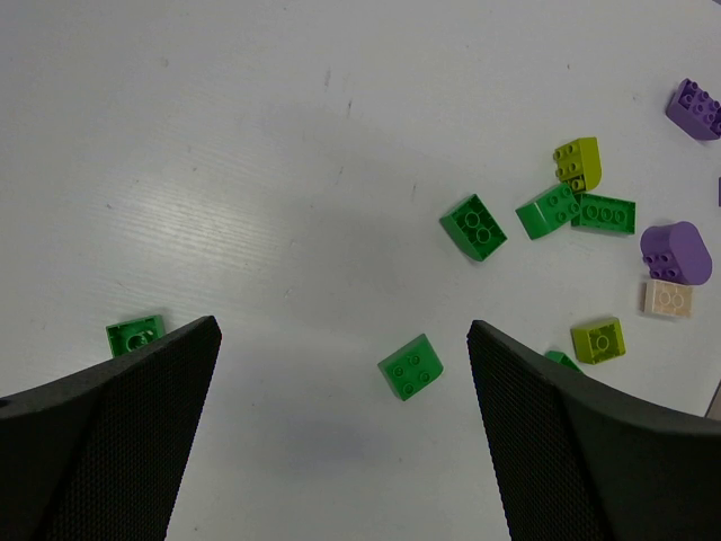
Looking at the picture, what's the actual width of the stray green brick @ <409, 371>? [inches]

1.8 in.

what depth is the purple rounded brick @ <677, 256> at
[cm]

40.2 cm.

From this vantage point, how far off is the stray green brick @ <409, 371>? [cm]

34.3 cm.

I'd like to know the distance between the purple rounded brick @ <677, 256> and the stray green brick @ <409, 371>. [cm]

27.7 cm.

